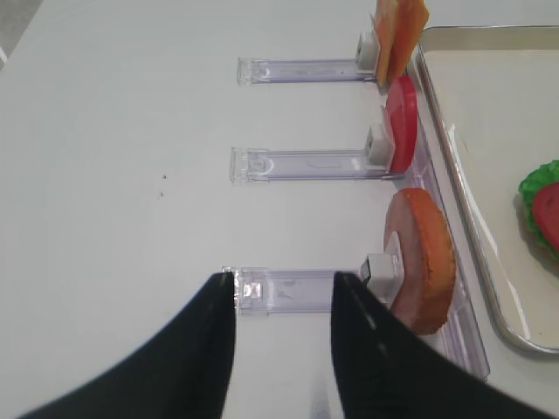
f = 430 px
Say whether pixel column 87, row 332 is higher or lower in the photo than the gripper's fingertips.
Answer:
Pixel column 87, row 332 is lower in the photo.
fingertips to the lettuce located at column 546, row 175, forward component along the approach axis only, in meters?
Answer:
0.241 meters in the pointing direction.
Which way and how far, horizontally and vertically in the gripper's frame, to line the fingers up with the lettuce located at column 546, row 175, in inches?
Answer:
Move 8.9 inches to the right and 2.0 inches down.
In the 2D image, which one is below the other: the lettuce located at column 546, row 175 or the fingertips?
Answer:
In the 2D image, the fingertips are below the lettuce located at column 546, row 175.
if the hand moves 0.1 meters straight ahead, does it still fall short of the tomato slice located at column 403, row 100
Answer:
Yep.
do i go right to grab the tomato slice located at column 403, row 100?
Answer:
Yep.
